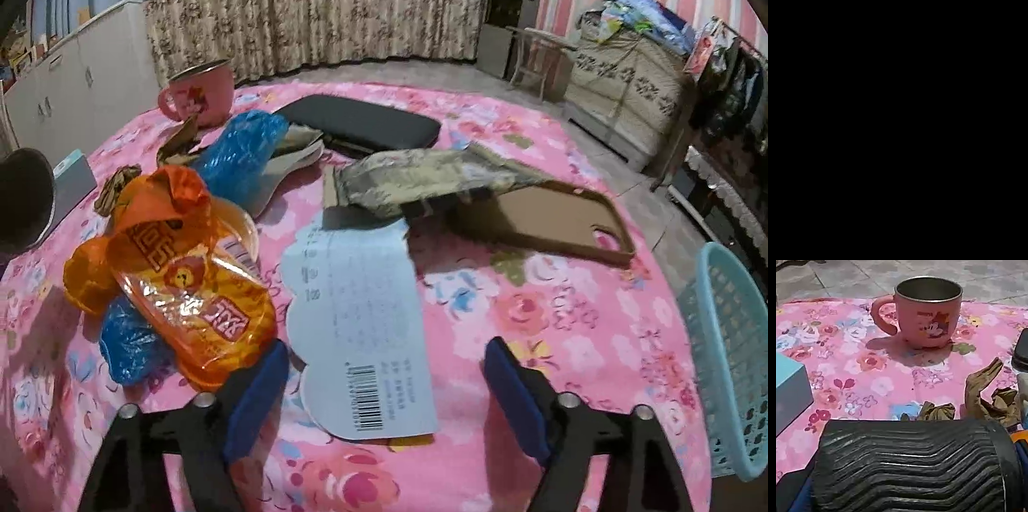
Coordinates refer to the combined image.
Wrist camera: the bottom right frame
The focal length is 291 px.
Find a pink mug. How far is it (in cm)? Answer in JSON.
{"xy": [922, 317], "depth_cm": 31.3}
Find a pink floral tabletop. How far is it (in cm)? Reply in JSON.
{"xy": [847, 350], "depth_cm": 34.9}
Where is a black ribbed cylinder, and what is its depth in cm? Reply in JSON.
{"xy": [913, 490], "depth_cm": 8.4}
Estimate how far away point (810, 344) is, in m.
0.36
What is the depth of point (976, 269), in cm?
195.9
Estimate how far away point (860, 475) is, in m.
0.09
